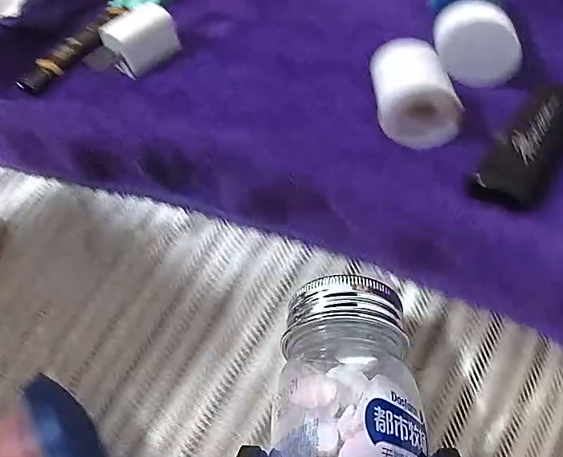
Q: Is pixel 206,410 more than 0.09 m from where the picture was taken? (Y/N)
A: Y
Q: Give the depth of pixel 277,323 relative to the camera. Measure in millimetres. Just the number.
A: 149
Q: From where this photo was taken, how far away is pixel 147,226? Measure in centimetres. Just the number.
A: 18.0
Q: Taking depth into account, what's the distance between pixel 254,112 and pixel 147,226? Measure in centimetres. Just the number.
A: 6.5
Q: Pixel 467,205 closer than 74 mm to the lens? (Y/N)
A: N
